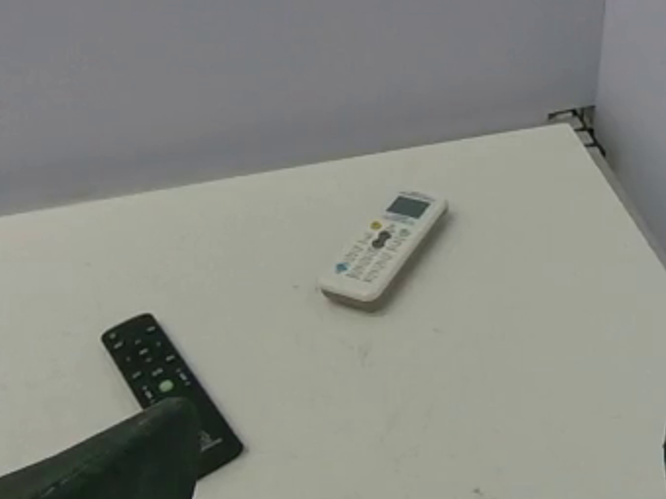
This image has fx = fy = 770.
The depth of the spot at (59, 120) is 714 millimetres.
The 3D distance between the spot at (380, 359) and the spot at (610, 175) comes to 300 millimetres.
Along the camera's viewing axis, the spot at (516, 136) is 707 millimetres out.
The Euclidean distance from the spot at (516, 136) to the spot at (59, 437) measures 454 millimetres.
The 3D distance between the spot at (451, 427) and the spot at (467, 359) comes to 58 millimetres.
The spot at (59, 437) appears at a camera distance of 510 millimetres.
